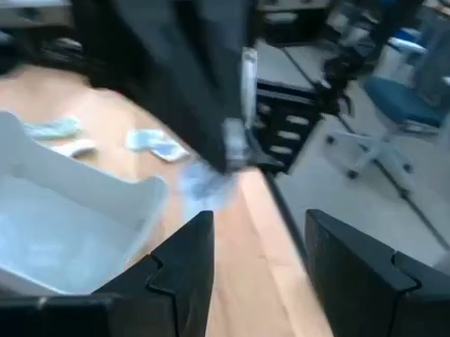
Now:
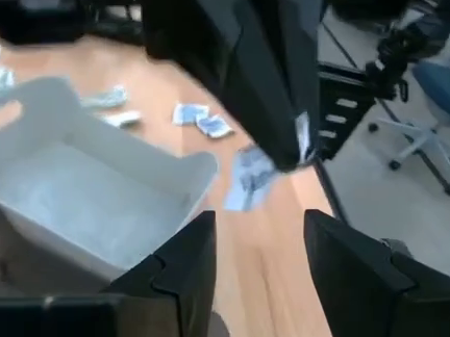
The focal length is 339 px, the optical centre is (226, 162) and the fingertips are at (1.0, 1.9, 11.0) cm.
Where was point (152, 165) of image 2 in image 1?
[105, 193]
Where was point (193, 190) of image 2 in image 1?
[145, 216]
